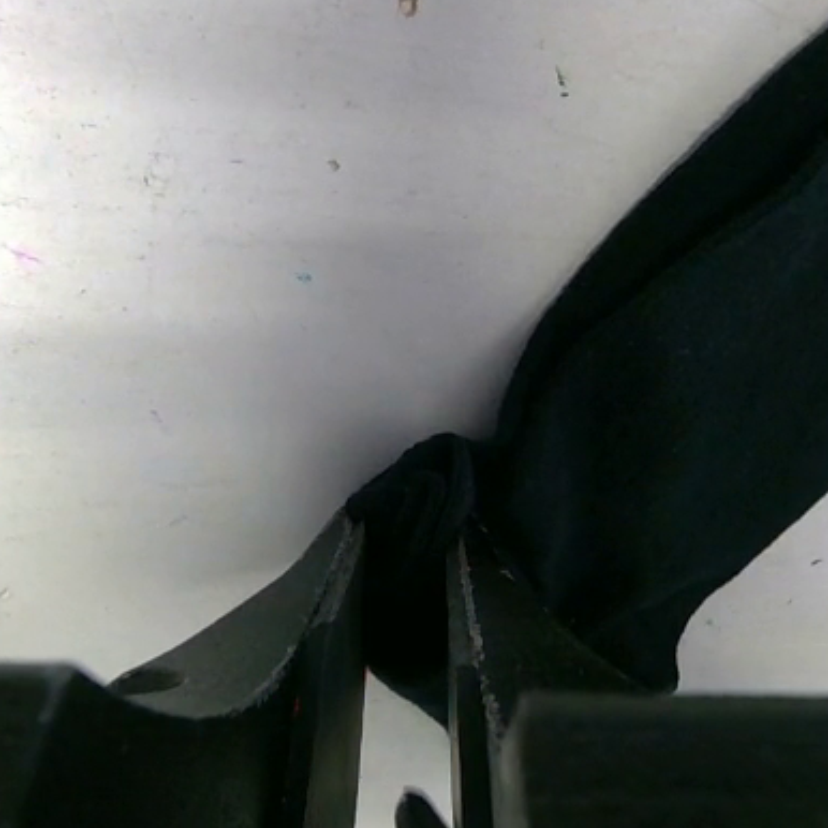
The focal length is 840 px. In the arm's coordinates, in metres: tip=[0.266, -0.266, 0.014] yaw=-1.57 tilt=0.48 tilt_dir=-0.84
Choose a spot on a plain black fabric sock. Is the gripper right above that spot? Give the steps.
Plain black fabric sock: at (713, 408)
Going straight down, the gripper lands at: (411, 529)
Offset right in the picture ~ 0.062 m
Offset up in the picture ~ 0.012 m
Picture right, in the arm's axes = (cos(yaw), sin(yaw)) = (cos(-1.57), sin(-1.57)) = (0.001, -1.000)
Picture up, in the arm's axes = (-sin(yaw), cos(yaw)) = (1.000, 0.001)
Move = offset right * picture right + offset up * picture up = 0.062 * (0.001, -1.000) + 0.012 * (1.000, 0.001) = (0.012, -0.062) m
New position = tip + move = (0.266, -0.266) + (0.012, -0.062) = (0.278, -0.328) m
Distance to move = sqrt(0.012**2 + (-0.062)**2) = 0.063 m
Lined up (within 0.02 m)? 0.063 >= 0.02, so no
